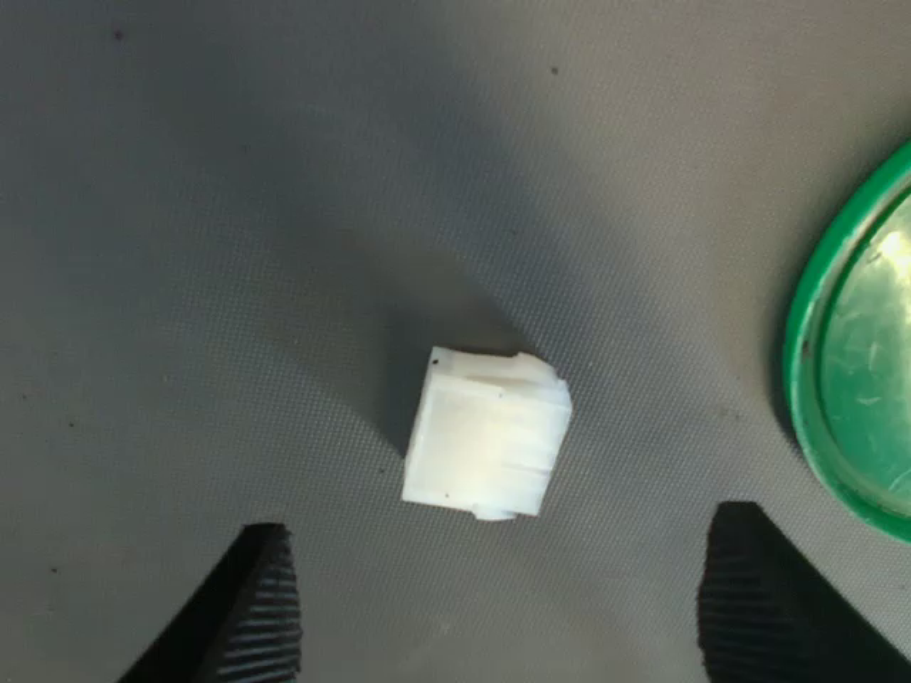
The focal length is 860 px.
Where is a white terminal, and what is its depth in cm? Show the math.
Pixel: (484, 434)
Edges: (470, 511), (507, 358)
Apparent size = √((507 − 470)² + (511 − 358)²) = 157 px
Actual size ≈ 2.8 cm
Distance from the camera = focal length × actual size ÷ apparent size = 860 × 2.8 ÷ 157 = 15.3 cm
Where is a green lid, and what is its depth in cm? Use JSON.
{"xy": [800, 373], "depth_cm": 14.8}
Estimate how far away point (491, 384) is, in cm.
14.0
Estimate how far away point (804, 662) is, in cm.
8.6
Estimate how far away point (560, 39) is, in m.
0.127
